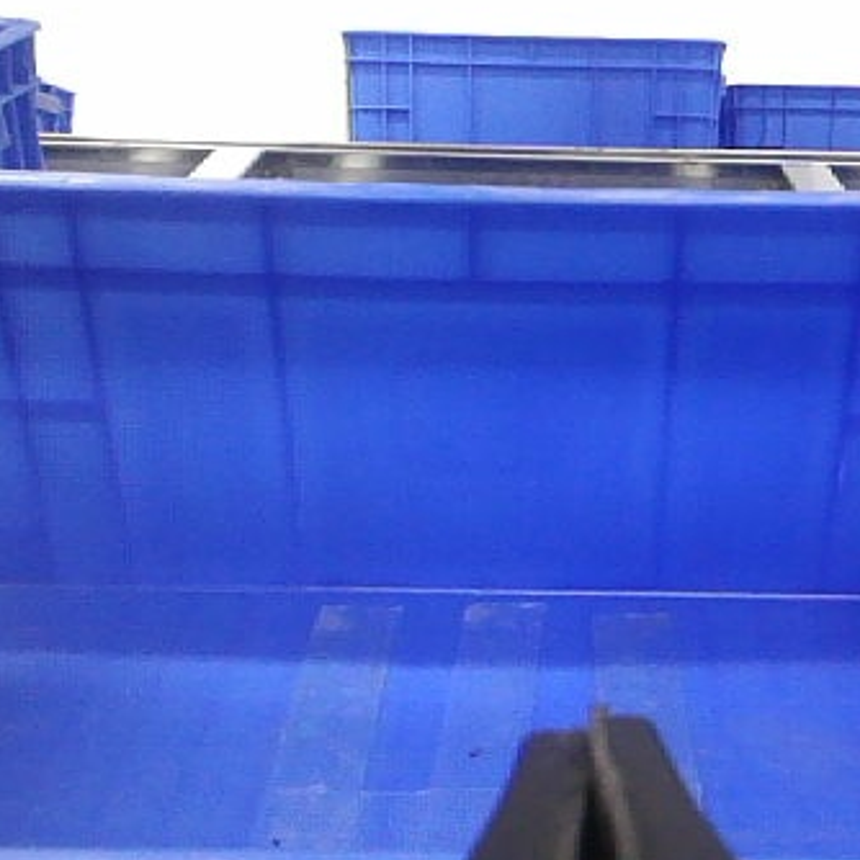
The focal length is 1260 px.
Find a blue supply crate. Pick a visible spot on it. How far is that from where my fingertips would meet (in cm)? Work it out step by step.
Where the fingertips would meet: at (592, 818), depth ≈ 11.7 cm
Blue supply crate: at (423, 88), depth ≈ 123.1 cm
Forward = object depth − fingertip depth = 123.1 − 11.7 = 111.4 cm
Right of the fingertips ≈ -15.7 cm
Down from the fingertips ≈ -40.8 cm
Straight-line distance = √(forward² + right² + down²) = √(111.4² + (-15.7)² + (-40.8)²) = 119.7 cm
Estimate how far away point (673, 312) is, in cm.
42.6
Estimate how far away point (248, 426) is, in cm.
44.6
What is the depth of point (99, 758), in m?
0.40
